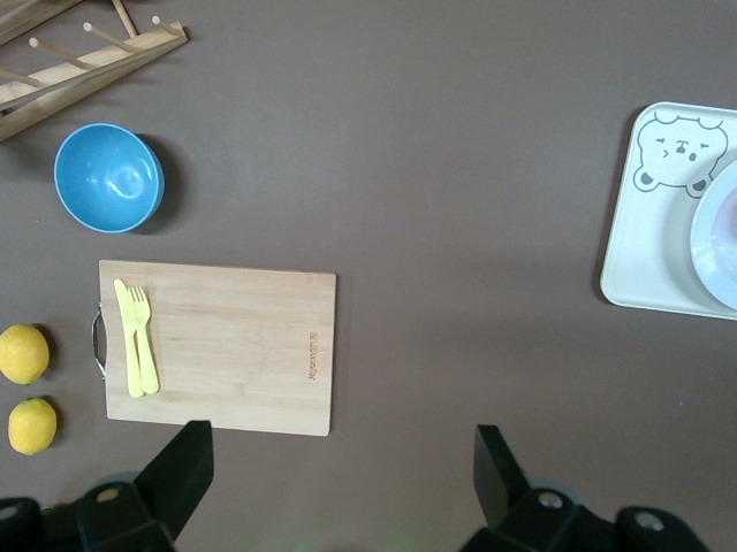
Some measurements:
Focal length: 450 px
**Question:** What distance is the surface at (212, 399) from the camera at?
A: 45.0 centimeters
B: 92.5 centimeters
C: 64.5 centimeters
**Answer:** C: 64.5 centimeters

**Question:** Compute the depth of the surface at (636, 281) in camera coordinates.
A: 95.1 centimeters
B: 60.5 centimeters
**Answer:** B: 60.5 centimeters

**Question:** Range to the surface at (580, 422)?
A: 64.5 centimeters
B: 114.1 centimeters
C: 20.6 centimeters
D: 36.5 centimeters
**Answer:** A: 64.5 centimeters

